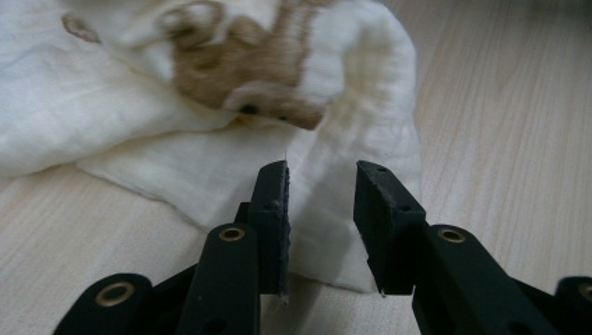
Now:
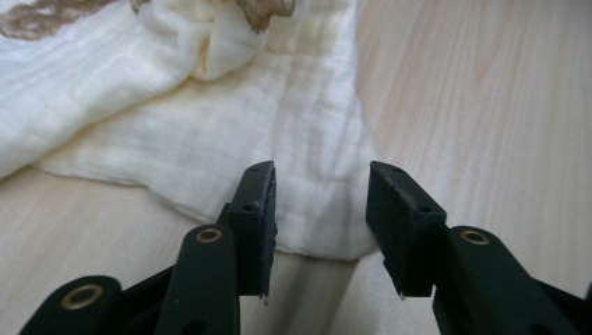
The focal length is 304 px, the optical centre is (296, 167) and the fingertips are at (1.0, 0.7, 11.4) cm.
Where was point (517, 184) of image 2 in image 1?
[532, 190]
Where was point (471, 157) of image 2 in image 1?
[489, 163]
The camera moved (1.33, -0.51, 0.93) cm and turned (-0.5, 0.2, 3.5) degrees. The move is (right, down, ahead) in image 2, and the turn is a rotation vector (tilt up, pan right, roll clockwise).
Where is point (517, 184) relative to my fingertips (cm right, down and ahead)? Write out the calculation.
Same point in image 1: (532, 190)
Lens distortion: small
Corrected for the turn = (532, 190) rotated by (0.5, -0.2, -3.5) degrees = (531, 173)
Parallax in x = 531 - 517 = 14 px
Pixels from centre = 531 - 296 = 235 px
Depth = (focal length * move right - pixels from centre * move ahead) / parallax = (304 * 1.33 - 235 * 0.93) / 14 = (404.32 - 218.55) / 14 = 185.77 / 14 = 13.3 cm
Right of the camera = (x - centre x) * depth / focal length = (517 - 296) * 13.3 / 304 = 9.7 cm
Down from the camera = (y - centre y) * depth / focal length = (184 - 167) * 13.3 / 304 = 0.7 cm
Offset = (right, down, depth) - fingertips = (9.7, 0.7, 13.3) - (1.0, 0.7, 11.4) = (8.7, 0.0, 1.9) cm
Between the fingers? no
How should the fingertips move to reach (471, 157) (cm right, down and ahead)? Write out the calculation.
Same point in image 1: (489, 163)
Lens distortion: small
Corrected for the turn = (489, 163) rotated by (0.5, -0.2, -3.5) degrees = (487, 149)
Parallax in x = 487 - 471 = 16 px
Pixels from centre = 487 - 296 = 191 px
Depth = (focal length * move right - pixels from centre * move ahead) / parallax = (304 * 1.33 - 191 * 0.93) / 16 = (404.32 - 177.63) / 16 = 226.69 / 16 = 14.2 cm
Right of the camera = (x - centre x) * depth / focal length = (471 - 296) * 14.2 / 304 = 8.2 cm
Down from the camera = (y - centre y) * depth / focal length = (157 - 167) * 14.2 / 304 = -0.5 cm
Offset = (right, down, depth) - fingertips = (8.2, -0.5, 14.2) - (1.0, 0.7, 11.4) = (7.2, -1.2, 2.8) cm
Between the fingers? no
